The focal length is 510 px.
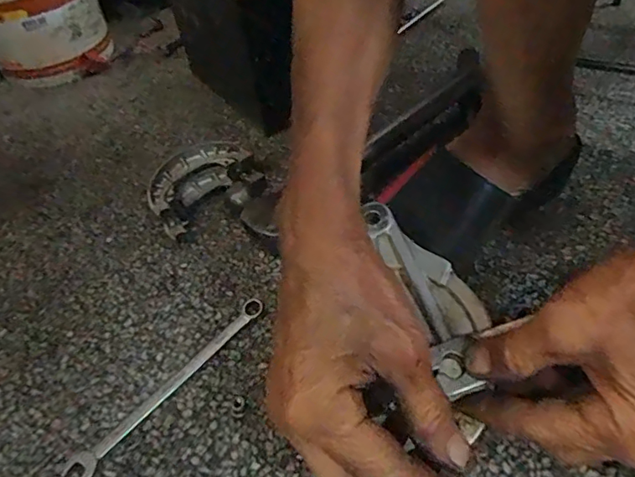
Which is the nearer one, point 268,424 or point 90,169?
point 268,424

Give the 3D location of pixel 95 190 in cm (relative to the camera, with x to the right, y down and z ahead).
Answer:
(-22.5, -5.1, 51.7)

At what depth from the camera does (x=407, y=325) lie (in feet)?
0.715

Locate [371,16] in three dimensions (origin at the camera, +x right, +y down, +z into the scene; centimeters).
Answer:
(3.1, -12.6, 27.2)

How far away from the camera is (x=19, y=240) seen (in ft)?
1.570

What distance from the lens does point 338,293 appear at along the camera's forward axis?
0.708 feet

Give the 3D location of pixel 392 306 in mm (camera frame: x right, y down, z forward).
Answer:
(32, 28, 219)

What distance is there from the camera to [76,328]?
410mm

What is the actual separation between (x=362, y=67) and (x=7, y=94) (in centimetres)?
57.9

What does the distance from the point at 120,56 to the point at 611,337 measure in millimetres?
703

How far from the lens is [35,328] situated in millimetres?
415

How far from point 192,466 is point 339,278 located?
0.617 ft

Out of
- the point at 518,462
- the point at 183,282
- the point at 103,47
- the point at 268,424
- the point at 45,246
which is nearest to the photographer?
the point at 518,462

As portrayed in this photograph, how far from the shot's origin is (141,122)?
0.590 metres

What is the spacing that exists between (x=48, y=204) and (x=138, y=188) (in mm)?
88

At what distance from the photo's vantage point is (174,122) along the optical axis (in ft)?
1.905

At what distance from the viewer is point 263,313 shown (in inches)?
15.50

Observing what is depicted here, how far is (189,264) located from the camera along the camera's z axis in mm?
436

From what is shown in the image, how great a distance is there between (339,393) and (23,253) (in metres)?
0.381

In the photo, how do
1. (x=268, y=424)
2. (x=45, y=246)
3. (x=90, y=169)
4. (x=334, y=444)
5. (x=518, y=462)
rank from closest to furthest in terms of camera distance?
(x=334, y=444) → (x=518, y=462) → (x=268, y=424) → (x=45, y=246) → (x=90, y=169)

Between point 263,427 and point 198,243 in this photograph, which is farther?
point 198,243

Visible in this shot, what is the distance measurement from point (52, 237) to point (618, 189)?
51.1 cm

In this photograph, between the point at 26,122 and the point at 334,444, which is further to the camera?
the point at 26,122
